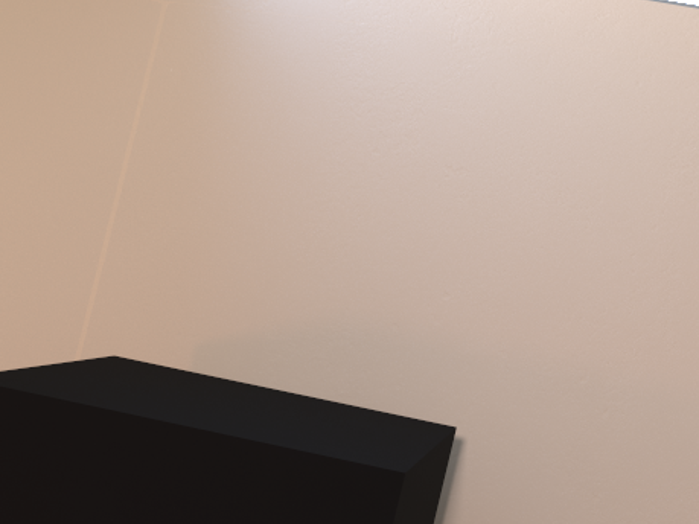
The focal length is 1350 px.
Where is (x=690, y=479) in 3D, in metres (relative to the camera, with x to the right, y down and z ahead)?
(0.88, 0.56, 3.43)

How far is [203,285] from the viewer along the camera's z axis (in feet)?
12.1

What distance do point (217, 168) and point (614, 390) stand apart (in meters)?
1.22

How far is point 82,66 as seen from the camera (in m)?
3.77

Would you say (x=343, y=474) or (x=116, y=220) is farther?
(x=116, y=220)

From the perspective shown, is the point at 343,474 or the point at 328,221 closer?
the point at 343,474

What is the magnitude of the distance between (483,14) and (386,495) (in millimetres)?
1578

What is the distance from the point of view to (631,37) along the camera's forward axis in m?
3.49

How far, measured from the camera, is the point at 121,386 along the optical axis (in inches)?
114

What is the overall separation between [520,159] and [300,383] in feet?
2.74

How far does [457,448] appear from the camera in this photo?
11.6 feet

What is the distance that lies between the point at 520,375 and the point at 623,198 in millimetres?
536

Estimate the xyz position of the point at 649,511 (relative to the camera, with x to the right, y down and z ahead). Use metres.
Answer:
(0.78, 0.64, 3.45)

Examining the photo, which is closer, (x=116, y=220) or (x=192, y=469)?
(x=192, y=469)

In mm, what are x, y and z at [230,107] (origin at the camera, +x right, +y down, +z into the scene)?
(-319, -419, 3688)

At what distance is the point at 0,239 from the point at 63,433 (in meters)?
1.35

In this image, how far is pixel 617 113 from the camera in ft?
11.4

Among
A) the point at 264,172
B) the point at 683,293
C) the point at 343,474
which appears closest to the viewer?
the point at 343,474

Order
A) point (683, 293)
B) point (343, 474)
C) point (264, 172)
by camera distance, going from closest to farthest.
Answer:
point (343, 474) → point (683, 293) → point (264, 172)

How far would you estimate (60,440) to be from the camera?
257cm

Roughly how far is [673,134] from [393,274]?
0.82 metres

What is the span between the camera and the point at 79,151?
3765mm

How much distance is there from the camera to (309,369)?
3626mm
